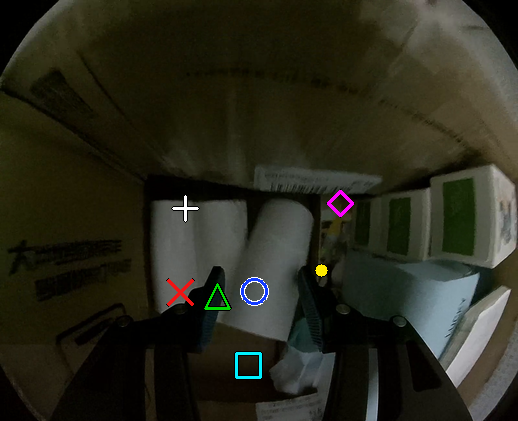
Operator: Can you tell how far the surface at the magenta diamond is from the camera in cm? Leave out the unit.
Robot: 16.8
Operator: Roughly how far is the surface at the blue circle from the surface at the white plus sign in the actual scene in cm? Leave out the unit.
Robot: 8.3
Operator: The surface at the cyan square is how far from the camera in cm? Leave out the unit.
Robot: 18.6
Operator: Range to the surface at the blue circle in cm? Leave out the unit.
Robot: 13.5
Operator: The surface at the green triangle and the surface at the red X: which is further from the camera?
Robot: surface at the red X
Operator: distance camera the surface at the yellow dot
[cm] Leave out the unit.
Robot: 17.1
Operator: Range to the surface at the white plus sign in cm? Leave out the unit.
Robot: 14.9
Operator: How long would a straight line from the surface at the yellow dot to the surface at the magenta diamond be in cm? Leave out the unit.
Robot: 6.3
